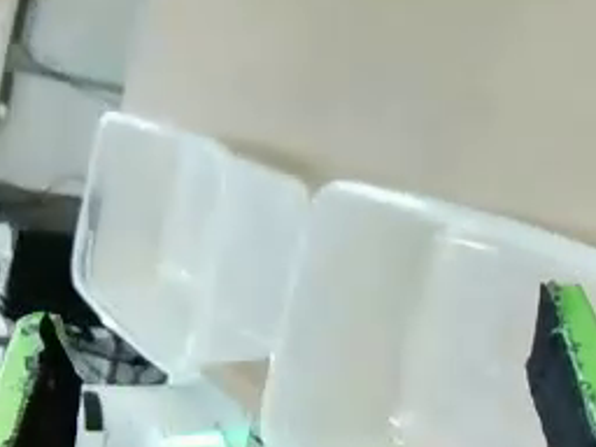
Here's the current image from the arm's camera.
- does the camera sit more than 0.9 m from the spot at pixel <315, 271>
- No.
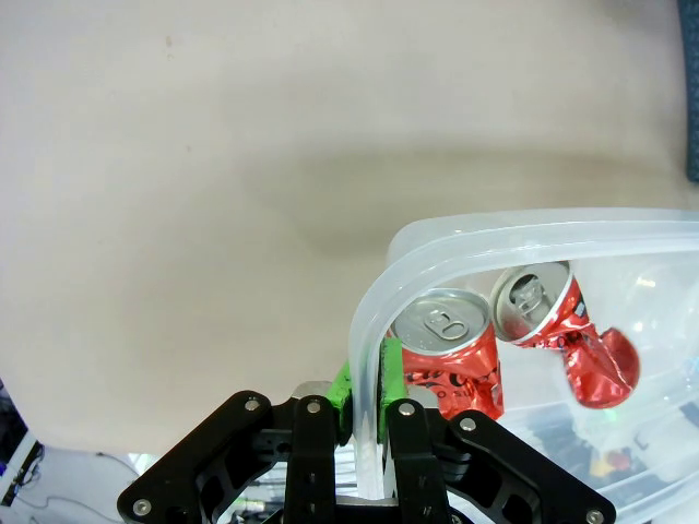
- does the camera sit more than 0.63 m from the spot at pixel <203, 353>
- No.
